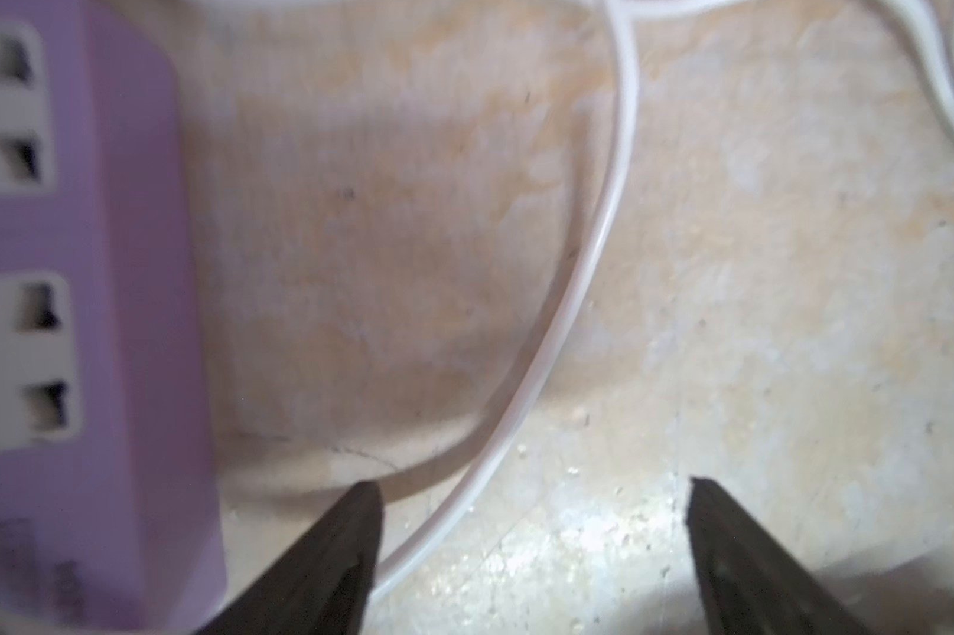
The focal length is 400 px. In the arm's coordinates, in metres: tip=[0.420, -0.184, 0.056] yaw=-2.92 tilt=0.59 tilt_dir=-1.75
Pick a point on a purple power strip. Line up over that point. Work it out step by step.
Purple power strip: pixel (82, 294)
Going straight down, the gripper lands at: (503, 444)
Gap right in the picture ≈ -0.097 m
Gap up in the picture ≈ 0.047 m
Picture right, in the arm's axes = (cos(yaw), sin(yaw)) = (cos(-2.92), sin(-2.92)) = (-0.976, -0.220)
Picture up, in the arm's axes = (-sin(yaw), cos(yaw)) = (0.220, -0.976)
Move = gap right × picture right + gap up × picture up = -0.097 × (-0.976, -0.220) + 0.047 × (0.220, -0.976) = (0.105, -0.025) m
Goal = tip + move = (0.420, -0.184) + (0.105, -0.025) = (0.525, -0.209) m
Length of the move = √(0.105² + (-0.025)²) = 0.108 m
Lined up already (within 0.02 m)? 0.108 ≥ 0.02, so no
